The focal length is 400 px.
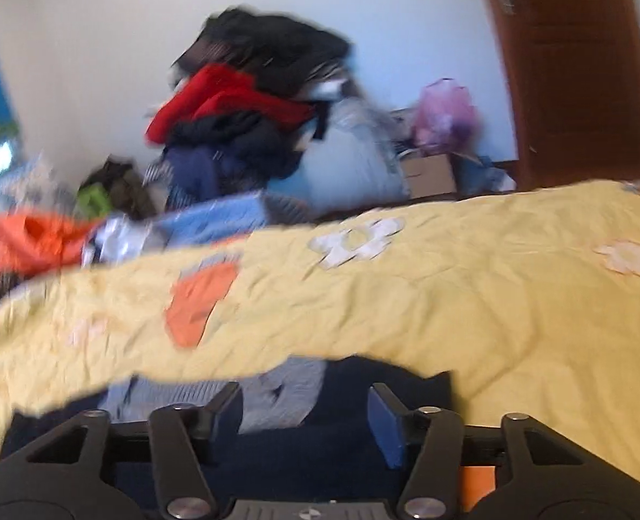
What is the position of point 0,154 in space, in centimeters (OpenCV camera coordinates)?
(-188.7, -68.5, 177.9)

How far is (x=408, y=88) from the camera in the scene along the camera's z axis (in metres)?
1.904

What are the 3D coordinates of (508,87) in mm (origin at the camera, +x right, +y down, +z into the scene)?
(962, -902, 1764)

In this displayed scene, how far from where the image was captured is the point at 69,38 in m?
2.049

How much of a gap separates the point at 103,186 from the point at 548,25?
2668 millimetres

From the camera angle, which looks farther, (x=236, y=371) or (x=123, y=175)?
(x=123, y=175)

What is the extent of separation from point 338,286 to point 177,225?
50.3 cm

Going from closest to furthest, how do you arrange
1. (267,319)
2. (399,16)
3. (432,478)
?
1. (432,478)
2. (267,319)
3. (399,16)

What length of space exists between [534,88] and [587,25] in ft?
1.686

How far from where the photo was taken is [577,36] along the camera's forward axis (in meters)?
1.504

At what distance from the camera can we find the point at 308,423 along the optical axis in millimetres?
243

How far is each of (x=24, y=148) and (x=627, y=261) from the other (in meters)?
2.786

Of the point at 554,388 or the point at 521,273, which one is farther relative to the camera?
the point at 521,273

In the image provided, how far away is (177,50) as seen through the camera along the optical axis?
2.029 m

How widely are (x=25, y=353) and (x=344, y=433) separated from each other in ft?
1.587

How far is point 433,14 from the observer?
5.535 feet

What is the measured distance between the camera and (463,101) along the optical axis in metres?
1.643

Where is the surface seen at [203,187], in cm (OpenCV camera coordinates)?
(-43.2, -27.5, 144.1)

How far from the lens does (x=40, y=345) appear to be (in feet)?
1.458

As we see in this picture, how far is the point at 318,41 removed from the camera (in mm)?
1767

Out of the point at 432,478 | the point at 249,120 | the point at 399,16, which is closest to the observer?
the point at 432,478

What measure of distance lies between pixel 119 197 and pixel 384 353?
2360mm

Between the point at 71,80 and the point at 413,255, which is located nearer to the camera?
the point at 413,255
